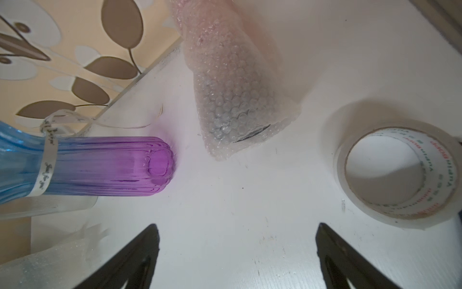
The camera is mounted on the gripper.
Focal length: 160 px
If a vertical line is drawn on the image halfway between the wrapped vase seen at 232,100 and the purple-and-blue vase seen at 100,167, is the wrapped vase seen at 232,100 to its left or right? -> right
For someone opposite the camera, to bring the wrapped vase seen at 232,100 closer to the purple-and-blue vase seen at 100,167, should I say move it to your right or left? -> right
